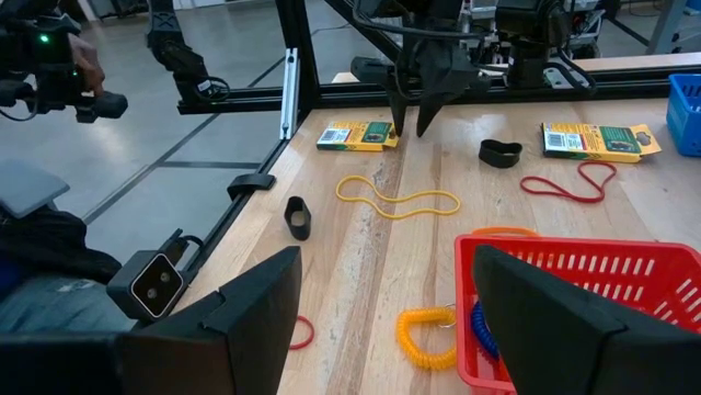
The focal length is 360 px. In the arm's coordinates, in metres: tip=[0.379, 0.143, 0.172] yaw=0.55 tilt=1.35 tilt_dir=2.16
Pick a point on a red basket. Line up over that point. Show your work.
Red basket: at (641, 273)
Where the gripper would land: below the image
Error right in the image ≈ 0.175 m
Error up in the image ≈ 0.099 m
Image right, in the arm's axes = (cos(yaw), sin(yaw)) = (cos(0.55), sin(0.55)) = (0.853, 0.523)
Image up, in the arm's axes = (-sin(yaw), cos(yaw)) = (-0.523, 0.853)
Move = error right * image right + error up * image up = 0.175 * (0.853, 0.523) + 0.099 * (-0.523, 0.853) = (0.097, 0.176) m
Target = tip + move = (0.379, 0.143) + (0.097, 0.176) = (0.476, 0.319) m
Distance to move = sqrt(0.097^2 + 0.176^2) = 0.201 m
Already lined up (within 0.02 m)? 0.201 >= 0.02, so no
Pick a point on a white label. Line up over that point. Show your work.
White label: at (334, 136)
Where the gripper would land: below the image
Error right in the image ≈ -0.062 m
Error up in the image ≈ 0.413 m
Image right, in the arm's axes = (cos(yaw), sin(yaw)) = (cos(0.55), sin(0.55)) = (0.853, 0.523)
Image up, in the arm's axes = (-sin(yaw), cos(yaw)) = (-0.523, 0.853)
Move = error right * image right + error up * image up = -0.062 * (0.853, 0.523) + 0.413 * (-0.523, 0.853) = (-0.269, 0.320) m
Target = tip + move = (0.379, 0.143) + (-0.269, 0.320) = (0.110, 0.463) m
Distance to move = sqrt((-0.269)^2 + 0.320^2) = 0.418 m
Already lined up (within 0.02 m)? 0.418 >= 0.02, so no
